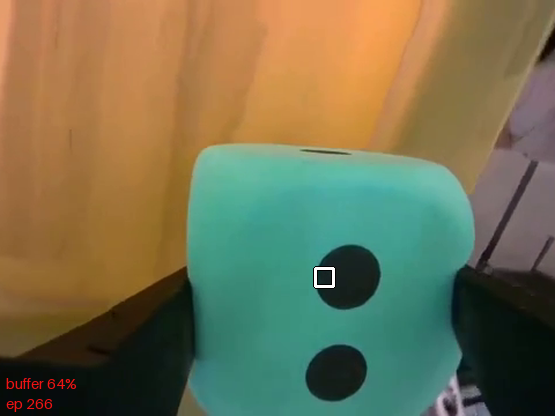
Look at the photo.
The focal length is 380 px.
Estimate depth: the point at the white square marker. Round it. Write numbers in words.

Four inches.

